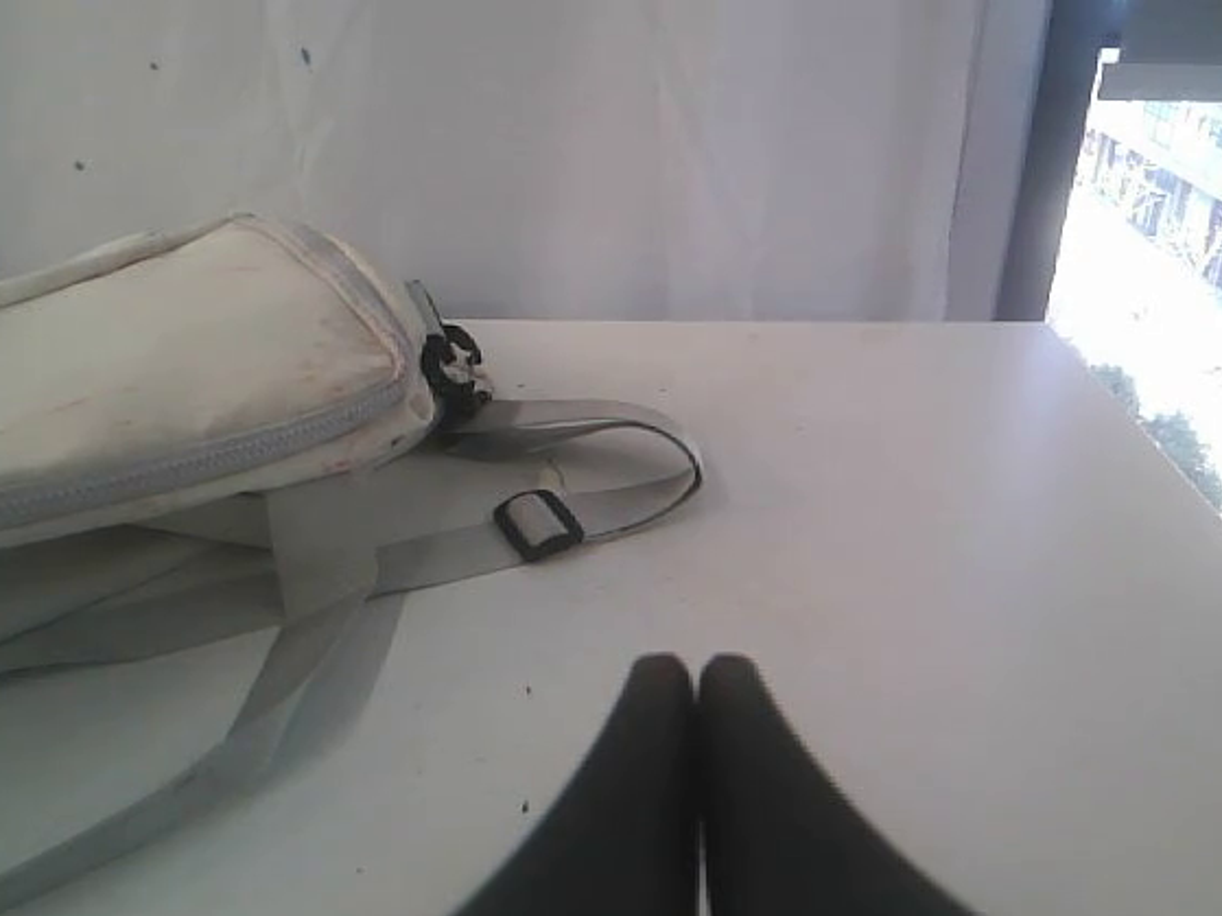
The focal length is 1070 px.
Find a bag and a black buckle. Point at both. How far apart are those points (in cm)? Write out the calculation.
Bag: pixel (217, 409), depth ≈ 42.5 cm
Black buckle: pixel (532, 519), depth ≈ 50.5 cm
Offset in the image plane ≈ 12.2 cm
Depth offset = 50.5 - 42.5 = 8.0 cm
Total distance = √(offset in the image plane² + depth offset²) = √(12.2² + 8.0²) = 14.6 cm
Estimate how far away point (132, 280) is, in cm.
53.1
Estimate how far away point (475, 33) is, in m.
0.699
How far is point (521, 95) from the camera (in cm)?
71.8
